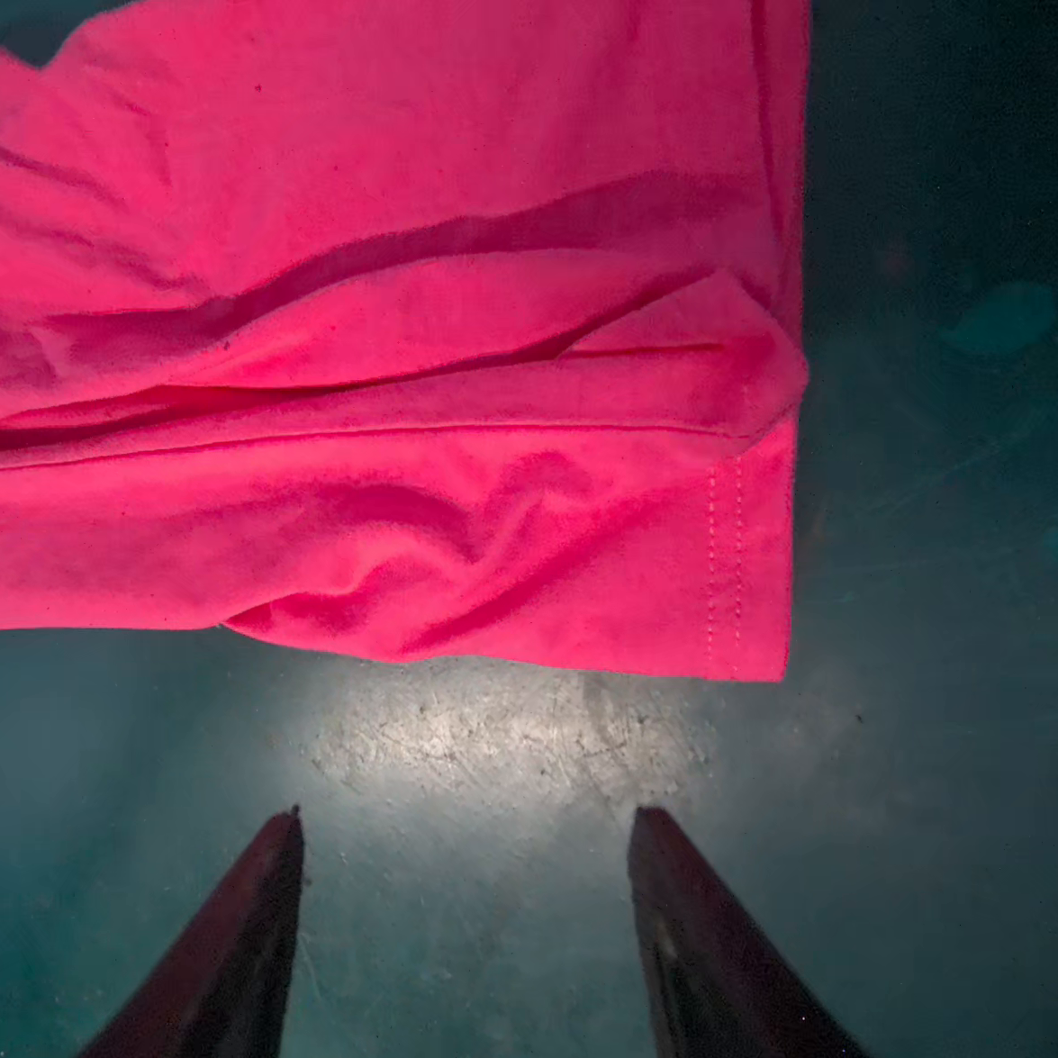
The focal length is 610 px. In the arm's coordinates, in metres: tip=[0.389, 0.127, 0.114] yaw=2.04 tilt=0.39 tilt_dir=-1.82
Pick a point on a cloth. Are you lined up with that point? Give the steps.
Cloth: pixel (287, 321)
Where the gripper would land: (532, 638)
Gap right in the picture ≈ -0.071 m
Gap up in the picture ≈ 0.083 m
Picture right, in the arm's axes = (cos(yaw), sin(yaw)) = (cos(2.04), sin(2.04)) = (-0.452, 0.892)
Picture up, in the arm's axes = (-sin(yaw), cos(yaw)) = (-0.892, -0.452)
Move = gap right · picture right + gap up · picture up = -0.071 · (-0.452, 0.892) + 0.083 · (-0.892, -0.452) = (-0.042, -0.101) m
New position = tip + move = (0.389, 0.127) + (-0.042, -0.101) = (0.347, 0.026) m
Distance to move = √((-0.042)² + (-0.101)²) = 0.109 m
Lined up (within 0.02 m)? 0.109 ≥ 0.02, so no
